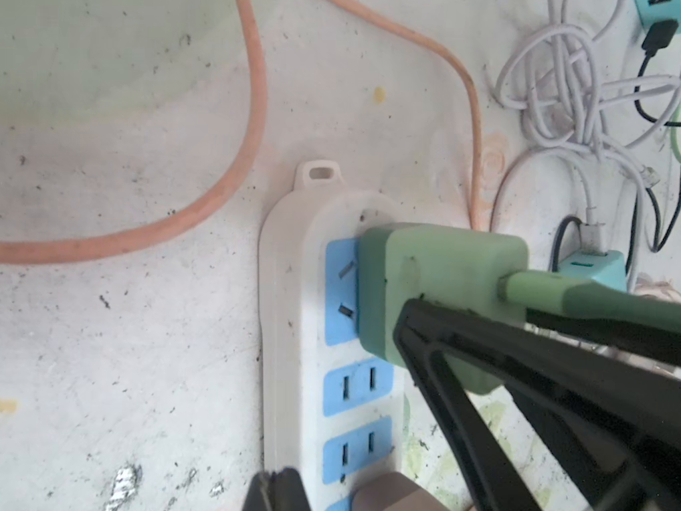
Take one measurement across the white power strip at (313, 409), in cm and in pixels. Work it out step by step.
True span ≈ 5.5 cm
Opposite edges: (263, 411), (402, 407)
Apparent span = √((402 − 263)² + (411 − 407)²) = 139 px
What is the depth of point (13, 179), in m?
0.123
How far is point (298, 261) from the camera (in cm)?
14.4
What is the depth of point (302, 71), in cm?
16.8
